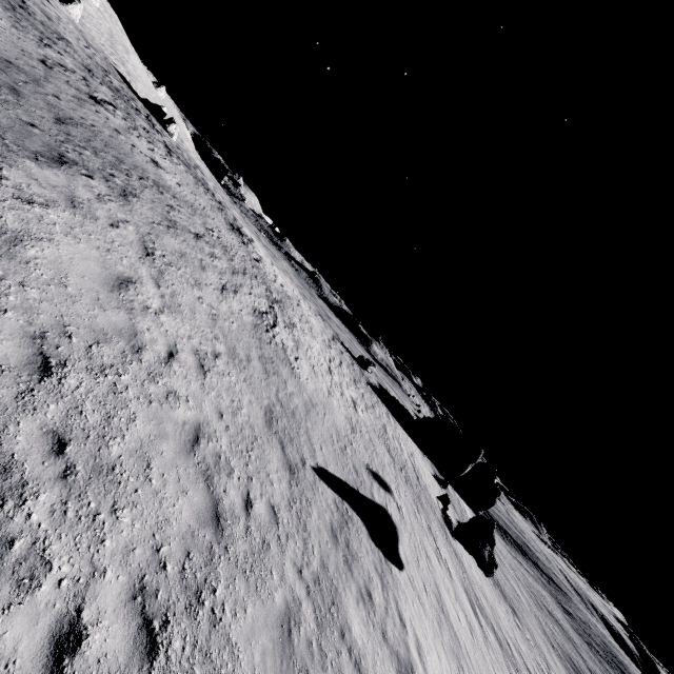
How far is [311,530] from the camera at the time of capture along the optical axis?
30.9 ft

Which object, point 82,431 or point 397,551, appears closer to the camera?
point 82,431

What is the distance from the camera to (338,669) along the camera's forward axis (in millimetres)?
7020

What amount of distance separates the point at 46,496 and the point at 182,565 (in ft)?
7.50

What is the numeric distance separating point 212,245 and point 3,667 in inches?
593

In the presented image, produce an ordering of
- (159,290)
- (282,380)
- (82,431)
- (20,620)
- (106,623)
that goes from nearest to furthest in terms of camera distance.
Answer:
(20,620), (106,623), (82,431), (159,290), (282,380)

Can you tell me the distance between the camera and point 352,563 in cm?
1027

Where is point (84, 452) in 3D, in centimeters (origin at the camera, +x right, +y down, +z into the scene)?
(-375, 171, 501)

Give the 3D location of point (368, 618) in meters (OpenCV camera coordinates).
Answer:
(0.85, 7.67, 9.18)

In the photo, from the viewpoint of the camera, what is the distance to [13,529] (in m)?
3.79

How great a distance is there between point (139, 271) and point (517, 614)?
47.0 meters

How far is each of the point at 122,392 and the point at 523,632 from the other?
144 ft

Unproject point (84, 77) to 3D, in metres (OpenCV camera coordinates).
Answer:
(-11.56, -11.90, 15.45)

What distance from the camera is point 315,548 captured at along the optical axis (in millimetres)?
9047

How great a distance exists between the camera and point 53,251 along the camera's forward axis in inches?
271

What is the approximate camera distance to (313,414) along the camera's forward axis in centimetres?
1520

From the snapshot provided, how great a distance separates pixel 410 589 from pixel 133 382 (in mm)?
13072

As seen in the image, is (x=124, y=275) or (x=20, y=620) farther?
(x=124, y=275)

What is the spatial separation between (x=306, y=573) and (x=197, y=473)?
3797mm

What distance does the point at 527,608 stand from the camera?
41125 mm

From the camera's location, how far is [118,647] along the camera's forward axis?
4.01 metres

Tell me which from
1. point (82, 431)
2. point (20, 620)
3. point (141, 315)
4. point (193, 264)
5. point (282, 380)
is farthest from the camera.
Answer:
point (282, 380)

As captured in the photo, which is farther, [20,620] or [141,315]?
[141,315]
